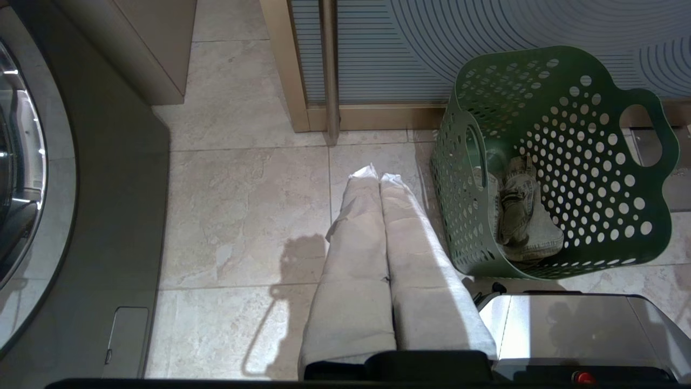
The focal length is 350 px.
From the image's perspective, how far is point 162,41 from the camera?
2.686ft

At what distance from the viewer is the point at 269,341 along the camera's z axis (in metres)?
0.775

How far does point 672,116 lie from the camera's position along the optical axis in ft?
2.904

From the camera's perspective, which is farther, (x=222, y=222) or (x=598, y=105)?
(x=222, y=222)

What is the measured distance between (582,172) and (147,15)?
96.4 cm

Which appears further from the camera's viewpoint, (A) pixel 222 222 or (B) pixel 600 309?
(A) pixel 222 222

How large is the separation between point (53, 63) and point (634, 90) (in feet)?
2.934

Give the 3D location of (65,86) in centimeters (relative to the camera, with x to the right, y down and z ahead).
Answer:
(-42.8, -17.2, 53.1)

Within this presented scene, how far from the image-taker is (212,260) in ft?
2.693

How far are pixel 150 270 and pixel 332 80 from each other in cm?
57.5

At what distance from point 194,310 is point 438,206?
2.041 ft

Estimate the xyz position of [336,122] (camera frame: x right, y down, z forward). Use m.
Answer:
(-0.018, -0.176, 0.804)

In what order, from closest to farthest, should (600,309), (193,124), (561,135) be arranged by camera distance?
(600,309) → (561,135) → (193,124)

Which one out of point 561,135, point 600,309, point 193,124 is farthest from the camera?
point 193,124

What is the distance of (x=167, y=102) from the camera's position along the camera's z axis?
93.0 centimetres

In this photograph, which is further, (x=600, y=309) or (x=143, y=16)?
(x=143, y=16)

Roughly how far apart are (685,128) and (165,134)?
1.407 m

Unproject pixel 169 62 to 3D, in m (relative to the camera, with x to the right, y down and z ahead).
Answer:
(-0.431, -0.334, 0.855)

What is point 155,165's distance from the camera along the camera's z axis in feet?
2.638

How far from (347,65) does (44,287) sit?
602 mm

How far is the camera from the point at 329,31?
1.678 feet

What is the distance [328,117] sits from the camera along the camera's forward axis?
784 mm

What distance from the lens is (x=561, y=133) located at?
2.351 ft
